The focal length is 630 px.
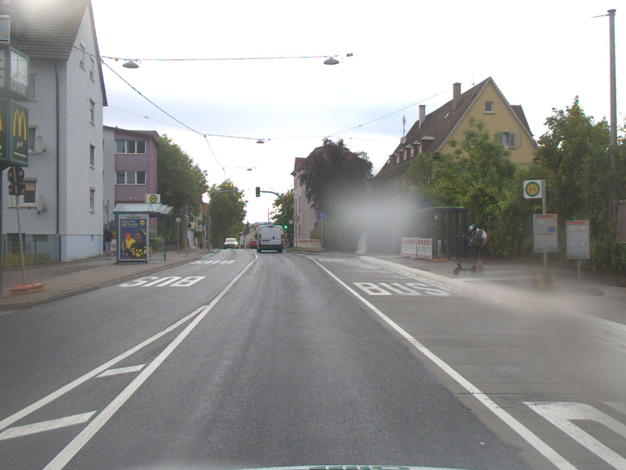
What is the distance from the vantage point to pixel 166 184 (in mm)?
69534

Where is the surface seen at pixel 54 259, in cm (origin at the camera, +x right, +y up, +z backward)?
(-1337, -122, -3304)

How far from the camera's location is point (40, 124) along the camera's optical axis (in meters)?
33.0

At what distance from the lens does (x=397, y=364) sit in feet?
25.1

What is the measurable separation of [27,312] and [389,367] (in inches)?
342

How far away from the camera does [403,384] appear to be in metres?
6.67

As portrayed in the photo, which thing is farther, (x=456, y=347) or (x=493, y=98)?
(x=493, y=98)

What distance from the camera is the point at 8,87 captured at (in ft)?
45.3

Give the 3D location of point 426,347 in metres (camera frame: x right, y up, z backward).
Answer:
(1.56, -1.47, -8.64)

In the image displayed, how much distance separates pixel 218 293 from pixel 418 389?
10.5 metres

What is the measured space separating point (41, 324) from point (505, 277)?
1339 cm

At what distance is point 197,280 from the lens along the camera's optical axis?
20600 mm

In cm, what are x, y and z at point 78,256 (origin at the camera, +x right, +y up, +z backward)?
(-1302, -115, -3540)

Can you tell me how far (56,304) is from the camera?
14441 mm

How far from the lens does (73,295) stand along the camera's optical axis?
51.2 ft

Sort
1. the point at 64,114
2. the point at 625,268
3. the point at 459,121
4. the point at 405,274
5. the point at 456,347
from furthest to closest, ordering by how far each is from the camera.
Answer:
the point at 459,121 → the point at 64,114 → the point at 405,274 → the point at 625,268 → the point at 456,347

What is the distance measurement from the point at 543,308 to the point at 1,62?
11990 millimetres

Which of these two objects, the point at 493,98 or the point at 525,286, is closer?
the point at 525,286

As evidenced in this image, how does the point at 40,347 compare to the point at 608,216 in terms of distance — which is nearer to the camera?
the point at 40,347

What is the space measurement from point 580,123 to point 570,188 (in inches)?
92.5

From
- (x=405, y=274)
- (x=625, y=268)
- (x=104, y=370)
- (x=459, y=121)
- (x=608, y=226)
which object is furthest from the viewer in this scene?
(x=459, y=121)

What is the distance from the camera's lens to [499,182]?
117ft

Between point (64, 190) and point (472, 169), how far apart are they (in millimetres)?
25655
